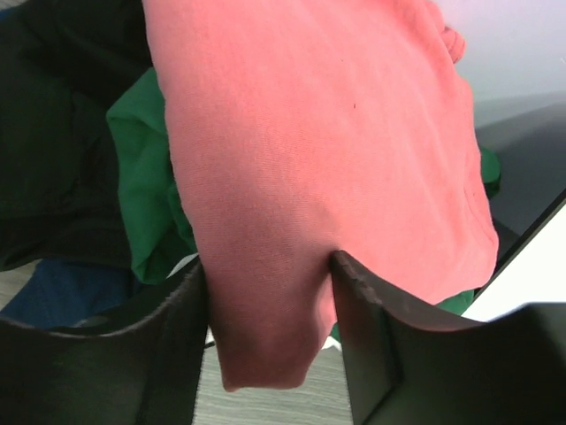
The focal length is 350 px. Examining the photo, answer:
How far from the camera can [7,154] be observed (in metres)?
0.180

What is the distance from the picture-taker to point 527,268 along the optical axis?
0.268 m

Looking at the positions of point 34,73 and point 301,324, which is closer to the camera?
point 301,324

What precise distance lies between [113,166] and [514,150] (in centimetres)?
34.0

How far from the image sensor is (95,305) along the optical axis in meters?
0.174

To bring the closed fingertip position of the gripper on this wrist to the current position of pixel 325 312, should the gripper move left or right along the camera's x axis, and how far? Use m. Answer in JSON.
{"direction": "right", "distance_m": 0.020}

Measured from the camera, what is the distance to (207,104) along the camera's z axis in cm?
11.1

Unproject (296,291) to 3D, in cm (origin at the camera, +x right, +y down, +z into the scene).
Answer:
(0.5, 2.7, 12.3)

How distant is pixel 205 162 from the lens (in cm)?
11.1

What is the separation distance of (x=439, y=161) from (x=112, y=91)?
0.599 ft

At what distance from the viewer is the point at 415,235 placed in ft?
0.556

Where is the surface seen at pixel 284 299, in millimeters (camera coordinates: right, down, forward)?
(0, 30, 121)

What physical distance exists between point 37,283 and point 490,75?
318 millimetres

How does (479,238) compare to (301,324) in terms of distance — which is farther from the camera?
(479,238)

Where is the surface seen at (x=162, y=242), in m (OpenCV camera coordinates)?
(-0.060, 0.014, 0.170)

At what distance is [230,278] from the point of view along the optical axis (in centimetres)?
11.7

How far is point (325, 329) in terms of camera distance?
0.456 ft

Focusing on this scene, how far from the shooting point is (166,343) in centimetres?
8.0

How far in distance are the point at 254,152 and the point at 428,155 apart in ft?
0.354

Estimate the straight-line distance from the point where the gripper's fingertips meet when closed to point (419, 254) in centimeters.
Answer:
7.5

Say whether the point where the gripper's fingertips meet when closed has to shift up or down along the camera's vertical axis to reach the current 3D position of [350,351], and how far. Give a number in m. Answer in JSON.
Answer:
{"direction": "down", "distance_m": 0.025}

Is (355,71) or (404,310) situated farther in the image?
(355,71)

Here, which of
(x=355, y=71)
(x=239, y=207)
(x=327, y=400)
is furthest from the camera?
(x=327, y=400)

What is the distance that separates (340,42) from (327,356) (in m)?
0.266

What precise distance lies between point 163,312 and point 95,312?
0.385 ft

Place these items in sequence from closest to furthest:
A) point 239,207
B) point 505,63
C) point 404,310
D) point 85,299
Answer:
point 404,310, point 239,207, point 85,299, point 505,63

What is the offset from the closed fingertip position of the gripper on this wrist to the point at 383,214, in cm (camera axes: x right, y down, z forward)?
(4.7, -1.8, 0.4)
